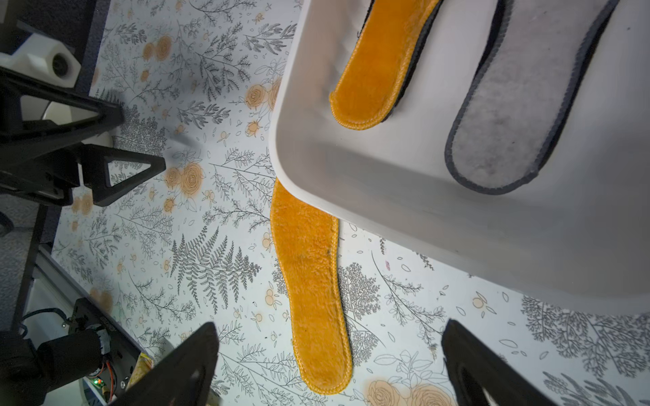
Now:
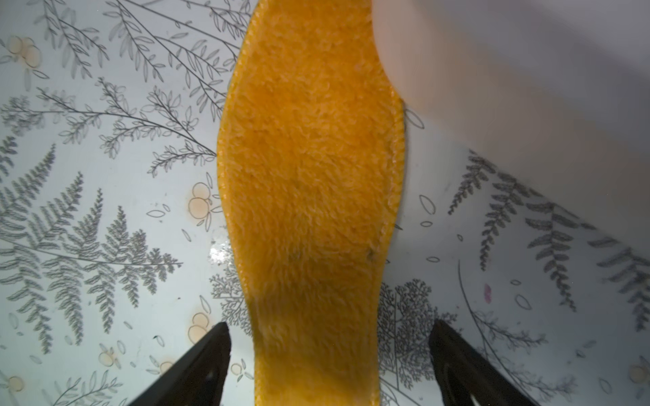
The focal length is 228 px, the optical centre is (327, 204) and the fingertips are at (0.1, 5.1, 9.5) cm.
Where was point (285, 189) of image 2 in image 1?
[294, 230]
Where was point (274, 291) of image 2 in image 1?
[293, 272]
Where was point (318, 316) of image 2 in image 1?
[310, 281]
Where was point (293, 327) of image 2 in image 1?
[302, 288]
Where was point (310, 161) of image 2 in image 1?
[302, 217]
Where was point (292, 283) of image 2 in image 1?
[299, 268]
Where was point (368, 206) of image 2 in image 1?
[324, 231]
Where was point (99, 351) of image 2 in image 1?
[233, 311]
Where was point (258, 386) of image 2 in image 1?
[292, 318]
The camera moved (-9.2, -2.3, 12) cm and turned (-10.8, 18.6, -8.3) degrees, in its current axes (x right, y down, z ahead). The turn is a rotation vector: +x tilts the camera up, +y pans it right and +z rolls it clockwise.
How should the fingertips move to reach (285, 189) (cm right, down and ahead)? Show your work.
In image 1: (294, 230)
Lens distortion: small
Without the rotation = (294, 230) rotated by (10.8, -18.6, 8.3) degrees = (211, 176)
Shift in x = 211 − 285 = -74 px
Pixels from centre = 211 − 327 = -116 px
Depth = (focal length × move right − pixels from centre × move ahead) / shift = (228 × (-9.2) − (-116) × 12) / (-74) = (-2097.6 − (-1392)) / (-74) = -705.6 / (-74) = 9.5 cm
Right of the camera = (x − centre x) × depth / focal length = (285 − 327) × 9.5 / 228 = -1.8 cm
Down from the camera = (y − centre y) × depth / focal length = (189 − 204) × 9.5 / 228 = -0.6 cm
From the fingertips = (right, down, depth) − fingertips = (-1.8, -0.6, 9.5) − (0.1, 5.1, 9.5) = (-1.9, -5.7, 0.0) cm
If I closed now, would that point be between the fingertips? no
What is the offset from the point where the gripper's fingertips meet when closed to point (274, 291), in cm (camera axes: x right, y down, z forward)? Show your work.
In image 1: (293, 272)
Lens distortion: small
Without the rotation = (293, 272) rotated by (10.8, -18.6, 8.3) degrees = (206, 220)
Shift in y = 220 − 291 = -71 px
Pixels from centre = 220 − 204 = 16 px
Depth = (focal length × move down − pixels from centre × move ahead) / shift = (228 × (-2.3) − 16 × 12) / (-71) = (-524.4 − 192) / (-71) = -716.4 / (-71) = 10.1 cm
Right of the camera ≈ -2.4 cm
Down from the camera ≈ 3.6 cm
From the fingertips = (right, down, depth) − fingertips = (-2.4, 3.6, 10.1) − (0.1, 5.1, 9.5) = (-2.5, -1.5, 0.6) cm
If I closed now, would that point be between the fingertips? maybe
